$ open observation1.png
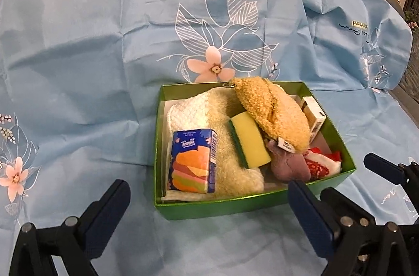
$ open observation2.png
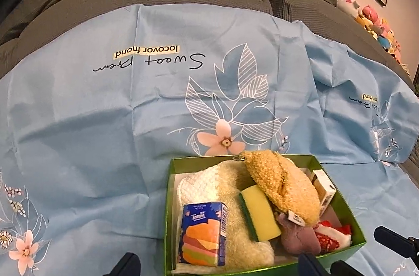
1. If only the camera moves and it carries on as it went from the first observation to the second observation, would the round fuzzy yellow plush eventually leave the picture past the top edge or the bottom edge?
the bottom edge
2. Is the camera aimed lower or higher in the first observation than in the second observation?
lower
